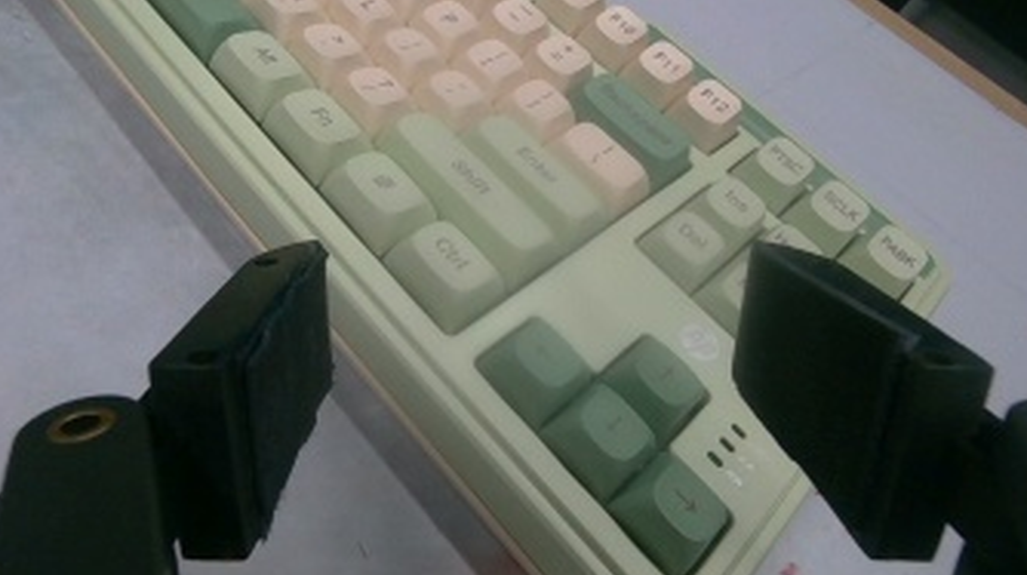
The Ctrl key @ (444, 272) measures 23 mm across.
